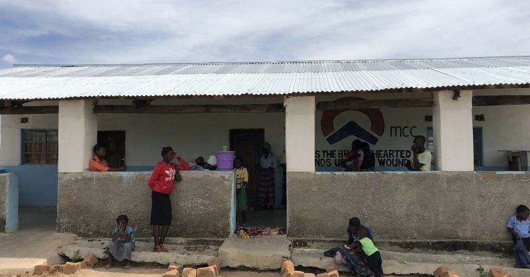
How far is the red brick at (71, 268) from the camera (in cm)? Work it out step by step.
Opposite edges: (62, 268), (78, 268)
Actual size ≈ 21.7 cm
Apparent size = 78 − 62 = 16 px
Focal length ≈ 380 px
Depth = focal length × actual size / apparent size = 380 × 21.7 / 16 = 515.4 cm
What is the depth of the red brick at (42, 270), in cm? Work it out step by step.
Opposite edges: (33, 270), (49, 269)
Actual size ≈ 21.4 cm
Apparent size = √((49 − 33)² + (270 − 269)²) = 16 px
Depth = focal length × actual size / apparent size = 380 × 21.4 / 16 = 508.2 cm
